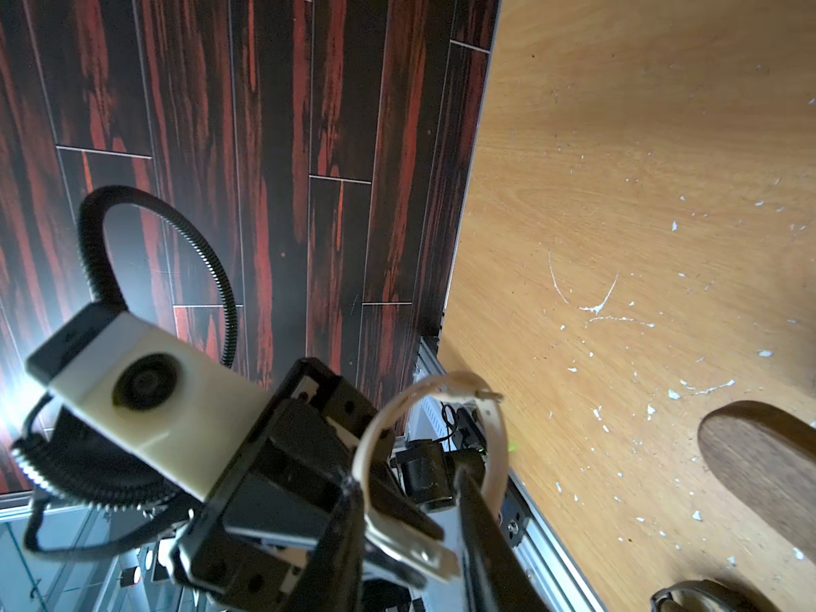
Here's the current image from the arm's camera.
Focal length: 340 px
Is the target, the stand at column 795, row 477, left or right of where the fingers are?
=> right
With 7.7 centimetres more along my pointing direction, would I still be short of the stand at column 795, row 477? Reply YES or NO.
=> NO.
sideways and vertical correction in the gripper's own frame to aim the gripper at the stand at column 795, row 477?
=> Right by 17.9 centimetres and down by 4.8 centimetres.
